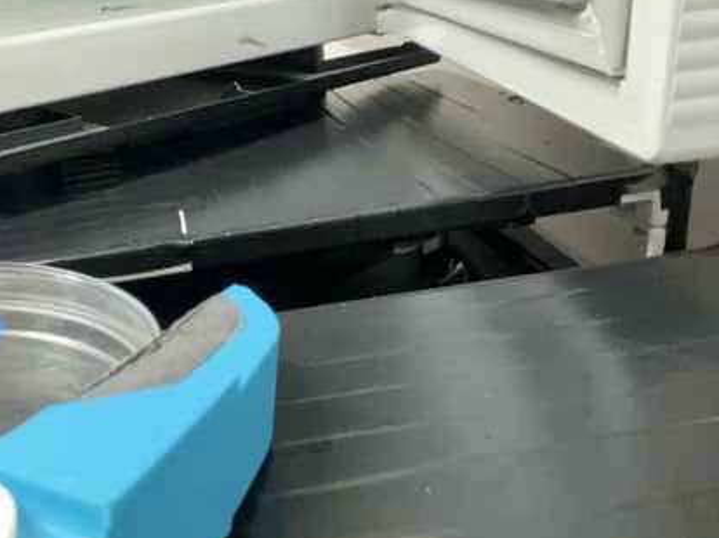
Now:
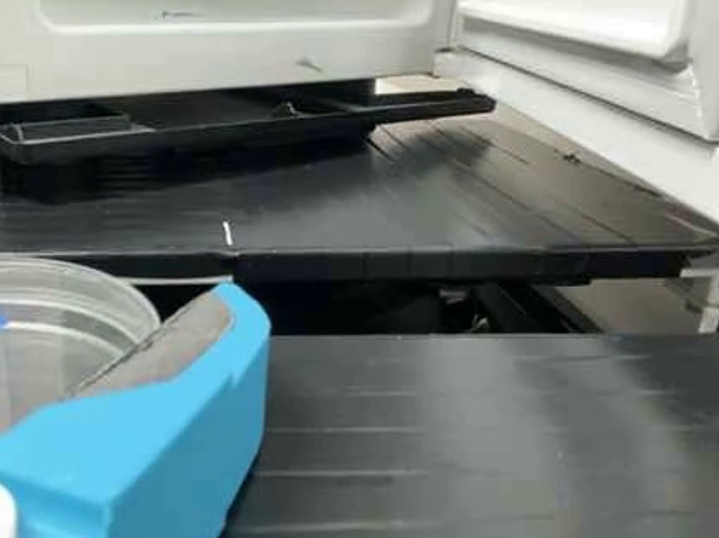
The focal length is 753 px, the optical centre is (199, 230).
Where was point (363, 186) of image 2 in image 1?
[316, 155]
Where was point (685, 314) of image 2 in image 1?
[633, 238]
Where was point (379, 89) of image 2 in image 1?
[327, 54]
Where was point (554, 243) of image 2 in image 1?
[497, 188]
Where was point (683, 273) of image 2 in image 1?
[623, 199]
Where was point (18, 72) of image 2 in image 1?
out of view
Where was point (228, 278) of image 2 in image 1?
[187, 267]
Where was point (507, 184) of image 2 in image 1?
[454, 134]
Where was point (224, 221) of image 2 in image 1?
[180, 209]
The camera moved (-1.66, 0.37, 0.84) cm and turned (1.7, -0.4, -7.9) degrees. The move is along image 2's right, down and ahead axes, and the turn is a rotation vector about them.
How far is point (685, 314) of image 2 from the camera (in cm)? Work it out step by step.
Match in image 1: (633, 238)
Lens distortion: too large to triangulate
Depth ≈ 32.7 cm
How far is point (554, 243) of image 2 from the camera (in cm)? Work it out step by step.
Match in image 1: (497, 188)
Lens distortion: small
Corrected for the turn = (497, 188) rotated by (-1.7, 0.4, 7.9) degrees = (504, 252)
Shift in x = 504 - 554 = -50 px
Pixels from centre = 504 - 199 = 305 px
Depth = (focal length × move right - pixels from centre × move ahead) / shift = (753 × (-1.66) - 305 × 0.84) / (-50) = (-1249.98 - 256.2) / (-50) = -1506.18 / (-50) = 30.1 cm
